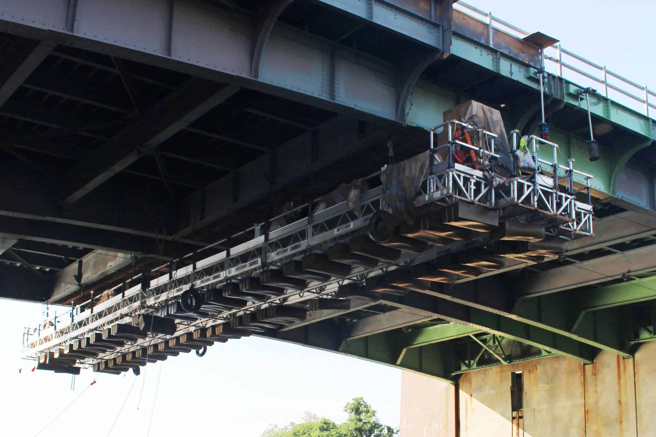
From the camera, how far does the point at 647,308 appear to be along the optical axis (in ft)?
97.2

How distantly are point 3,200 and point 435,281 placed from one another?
11.4 meters

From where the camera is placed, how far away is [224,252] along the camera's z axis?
905 inches

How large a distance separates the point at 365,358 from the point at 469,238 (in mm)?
18306

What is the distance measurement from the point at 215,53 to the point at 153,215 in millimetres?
9599

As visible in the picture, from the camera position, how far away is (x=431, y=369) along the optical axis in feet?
119

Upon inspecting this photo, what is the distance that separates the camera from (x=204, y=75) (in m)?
14.5

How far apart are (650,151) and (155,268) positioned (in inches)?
625

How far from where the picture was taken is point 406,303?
26062 millimetres

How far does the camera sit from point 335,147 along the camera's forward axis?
18.5m

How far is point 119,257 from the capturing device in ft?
90.0

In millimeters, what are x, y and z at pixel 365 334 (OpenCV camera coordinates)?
(1510, 4694, 32812)

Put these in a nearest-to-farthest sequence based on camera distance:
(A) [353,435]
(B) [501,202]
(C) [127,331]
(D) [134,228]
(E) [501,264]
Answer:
(B) [501,202] < (E) [501,264] < (D) [134,228] < (C) [127,331] < (A) [353,435]

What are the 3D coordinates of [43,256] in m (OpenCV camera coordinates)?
(-10.75, 1.45, 30.73)

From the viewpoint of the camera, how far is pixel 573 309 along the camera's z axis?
28562mm

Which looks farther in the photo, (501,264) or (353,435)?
(353,435)

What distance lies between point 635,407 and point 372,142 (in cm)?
1704

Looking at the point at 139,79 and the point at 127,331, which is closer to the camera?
the point at 139,79

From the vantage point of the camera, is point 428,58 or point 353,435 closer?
point 428,58

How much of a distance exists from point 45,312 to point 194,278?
13953mm

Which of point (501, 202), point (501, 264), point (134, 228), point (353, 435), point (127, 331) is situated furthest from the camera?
point (353, 435)

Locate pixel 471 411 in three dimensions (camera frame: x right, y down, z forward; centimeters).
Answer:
(632, 851, 3578)

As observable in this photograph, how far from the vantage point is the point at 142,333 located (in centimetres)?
2886
